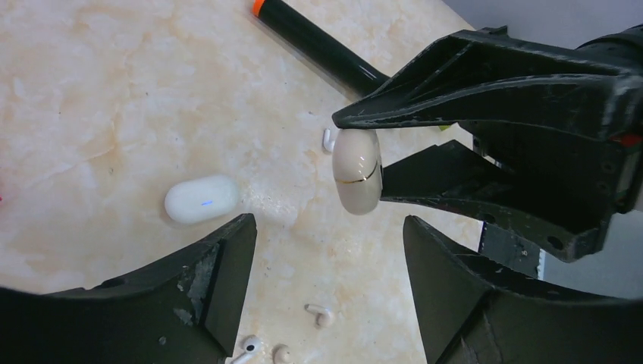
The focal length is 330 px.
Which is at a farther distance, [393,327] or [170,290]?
[393,327]

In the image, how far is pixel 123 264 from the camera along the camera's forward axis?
0.283 meters

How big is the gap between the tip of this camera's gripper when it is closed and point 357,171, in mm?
33

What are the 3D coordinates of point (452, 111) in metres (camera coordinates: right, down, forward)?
(0.058, -0.033, 0.150)

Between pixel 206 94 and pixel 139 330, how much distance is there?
334 millimetres

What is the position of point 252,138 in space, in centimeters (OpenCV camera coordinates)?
(-8.3, -4.9, 36.7)

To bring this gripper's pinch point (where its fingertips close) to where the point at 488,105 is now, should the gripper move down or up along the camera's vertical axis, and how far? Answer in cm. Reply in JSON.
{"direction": "up", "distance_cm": 5.2}

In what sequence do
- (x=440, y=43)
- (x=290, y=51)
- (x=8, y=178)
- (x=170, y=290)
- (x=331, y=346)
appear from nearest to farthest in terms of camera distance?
(x=170, y=290) → (x=440, y=43) → (x=8, y=178) → (x=331, y=346) → (x=290, y=51)

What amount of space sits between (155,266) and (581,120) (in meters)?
0.148

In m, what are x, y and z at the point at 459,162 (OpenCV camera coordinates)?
(0.081, -0.012, 0.201)

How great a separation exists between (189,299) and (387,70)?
468 millimetres

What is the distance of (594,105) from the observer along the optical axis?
0.364 feet

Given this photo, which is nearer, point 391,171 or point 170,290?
point 170,290

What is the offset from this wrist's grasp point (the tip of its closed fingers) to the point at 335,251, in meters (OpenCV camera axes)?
(0.010, 0.059, 0.223)

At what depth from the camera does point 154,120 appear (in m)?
0.327

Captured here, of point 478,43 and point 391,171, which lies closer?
point 478,43

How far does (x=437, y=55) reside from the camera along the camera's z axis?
0.181m

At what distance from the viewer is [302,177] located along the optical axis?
0.380 metres

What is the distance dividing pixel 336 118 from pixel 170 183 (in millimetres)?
211

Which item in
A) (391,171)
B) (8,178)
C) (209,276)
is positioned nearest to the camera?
(209,276)

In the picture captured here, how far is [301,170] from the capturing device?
15.03 inches

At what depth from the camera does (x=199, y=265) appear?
9.0 centimetres

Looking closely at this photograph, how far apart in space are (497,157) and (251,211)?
9.46 inches

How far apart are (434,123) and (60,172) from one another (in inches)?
12.22

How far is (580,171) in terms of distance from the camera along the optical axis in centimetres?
14.1

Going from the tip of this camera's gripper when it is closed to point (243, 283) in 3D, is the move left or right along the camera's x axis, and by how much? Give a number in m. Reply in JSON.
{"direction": "left", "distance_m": 0.033}

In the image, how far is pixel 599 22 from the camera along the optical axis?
0.598 m
